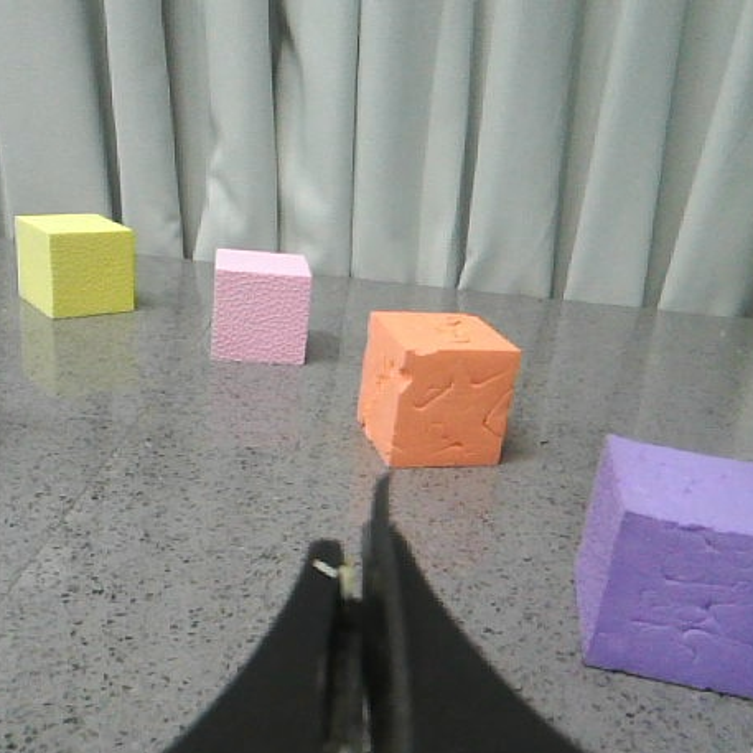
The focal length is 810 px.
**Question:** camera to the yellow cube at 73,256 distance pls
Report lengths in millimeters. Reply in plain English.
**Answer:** In this image, the depth of the yellow cube at 73,256 is roughly 554 millimeters.

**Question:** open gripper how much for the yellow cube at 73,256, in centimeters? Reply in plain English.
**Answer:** The yellow cube at 73,256 is roughly 8.2 centimeters across.

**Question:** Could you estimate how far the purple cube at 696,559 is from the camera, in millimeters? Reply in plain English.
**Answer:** Seen from the camera, the purple cube at 696,559 lies at a depth of 252 millimeters.

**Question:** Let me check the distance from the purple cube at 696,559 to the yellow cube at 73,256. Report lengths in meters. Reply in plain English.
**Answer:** As the crow flies, the purple cube at 696,559 to the yellow cube at 73,256 is 0.443 meters.

